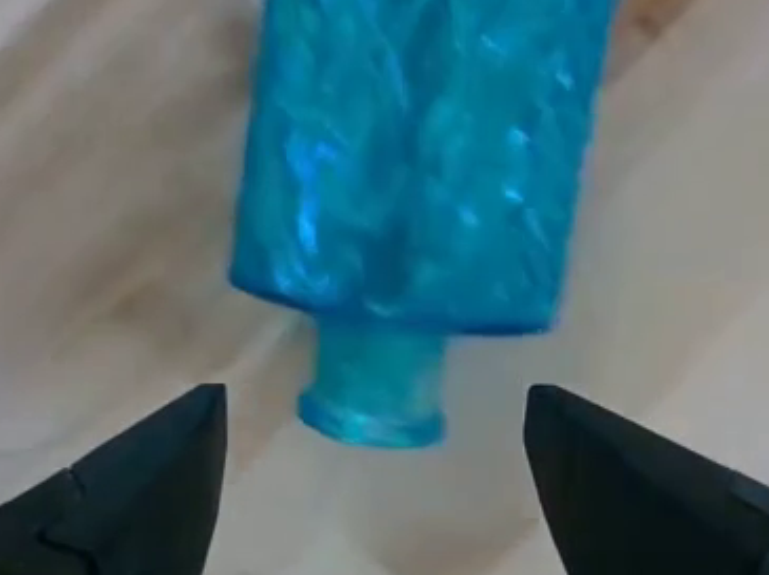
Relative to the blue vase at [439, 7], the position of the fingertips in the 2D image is lower.
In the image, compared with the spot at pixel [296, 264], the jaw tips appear lower.
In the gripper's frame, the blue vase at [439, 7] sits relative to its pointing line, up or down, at 0.062 meters up.
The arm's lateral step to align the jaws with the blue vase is 0.008 meters to the right.
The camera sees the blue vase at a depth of 0.109 meters.
